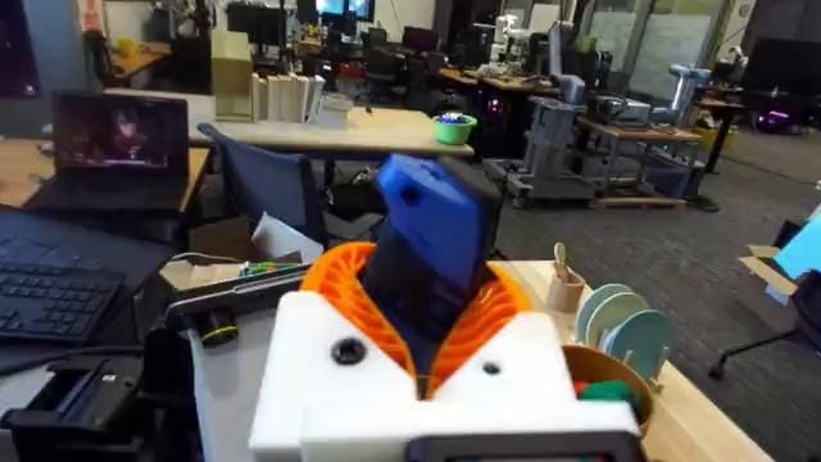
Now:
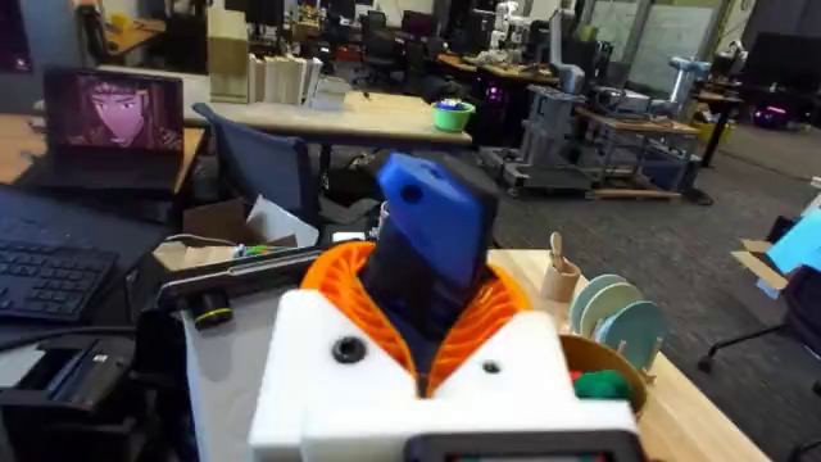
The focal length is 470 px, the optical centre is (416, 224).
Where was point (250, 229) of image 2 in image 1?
[255, 246]
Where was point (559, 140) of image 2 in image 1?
[562, 150]
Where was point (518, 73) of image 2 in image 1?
[519, 85]
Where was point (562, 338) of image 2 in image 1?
[567, 345]
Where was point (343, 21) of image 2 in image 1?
[344, 38]
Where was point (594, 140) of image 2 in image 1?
[597, 149]
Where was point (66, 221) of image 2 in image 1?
[74, 242]
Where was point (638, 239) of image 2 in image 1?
[644, 247]
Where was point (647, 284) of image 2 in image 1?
[653, 292]
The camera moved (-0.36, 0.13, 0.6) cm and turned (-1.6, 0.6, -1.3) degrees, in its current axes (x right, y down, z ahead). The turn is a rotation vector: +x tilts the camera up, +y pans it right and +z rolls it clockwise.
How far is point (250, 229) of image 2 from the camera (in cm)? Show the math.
In image 1: (255, 246)
Lens distortion: small
Without the rotation = (255, 246) rotated by (1.6, -0.6, 1.3) degrees = (249, 229)
Disparity in x = 249 - 250 = -1 px, too small to triangulate
Depth by eye: about 117.6 cm
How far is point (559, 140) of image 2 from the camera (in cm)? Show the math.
In image 1: (562, 150)
Lens distortion: small
Without the rotation = (562, 150) rotated by (1.6, -0.6, 1.3) degrees = (559, 140)
Disparity in x = 559 - 559 = 0 px, too small to triangulate
Depth by eye: about 409.6 cm
